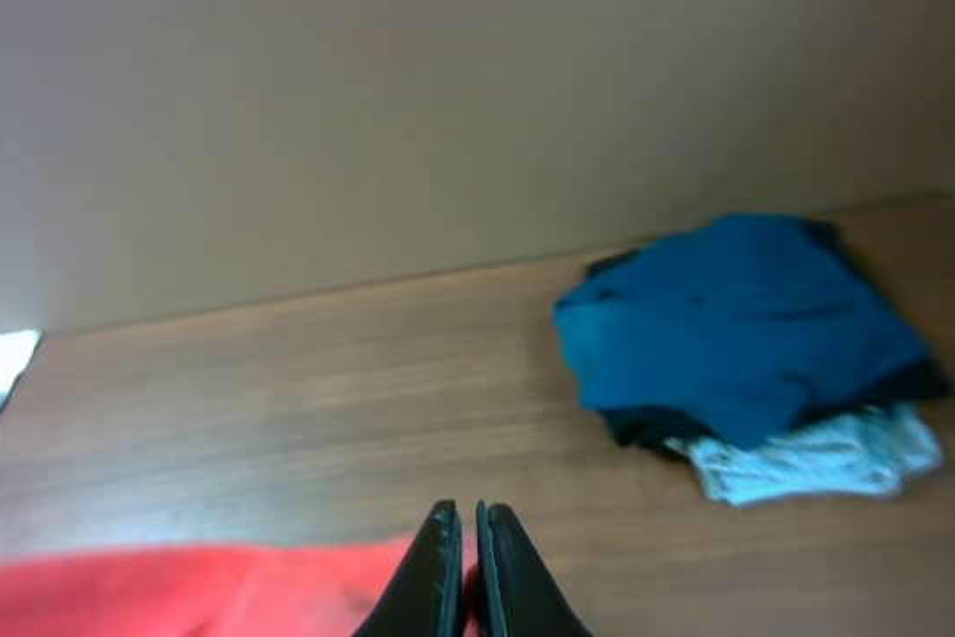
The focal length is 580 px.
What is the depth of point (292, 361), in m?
0.699
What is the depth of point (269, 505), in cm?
58.3
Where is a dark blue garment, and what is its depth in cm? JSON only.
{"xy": [731, 330], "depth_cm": 50.6}
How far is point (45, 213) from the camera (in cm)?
62.2
